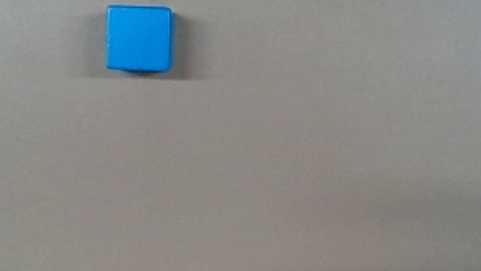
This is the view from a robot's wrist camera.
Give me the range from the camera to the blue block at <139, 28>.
19.0in
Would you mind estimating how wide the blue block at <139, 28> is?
2.0in
